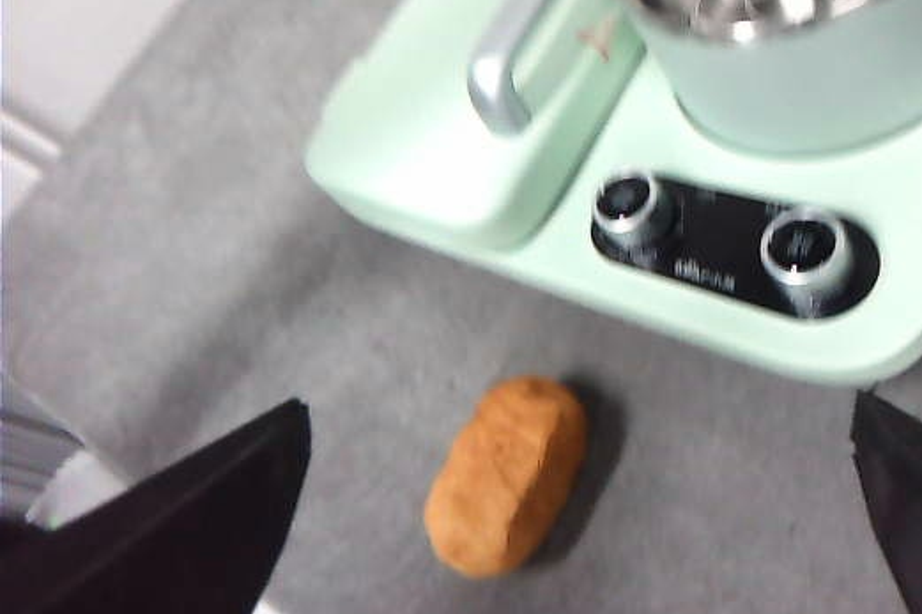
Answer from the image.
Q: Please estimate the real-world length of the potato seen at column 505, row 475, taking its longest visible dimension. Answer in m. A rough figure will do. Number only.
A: 0.09
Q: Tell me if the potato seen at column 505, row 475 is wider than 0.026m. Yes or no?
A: yes
